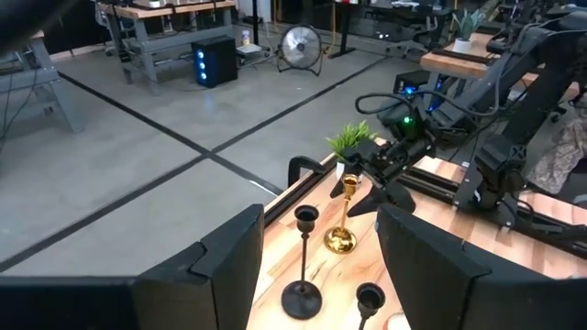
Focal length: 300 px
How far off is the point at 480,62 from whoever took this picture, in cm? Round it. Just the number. 168
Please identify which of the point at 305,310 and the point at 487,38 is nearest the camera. point at 305,310
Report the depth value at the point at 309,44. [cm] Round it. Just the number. 438
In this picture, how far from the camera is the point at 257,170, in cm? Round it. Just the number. 237
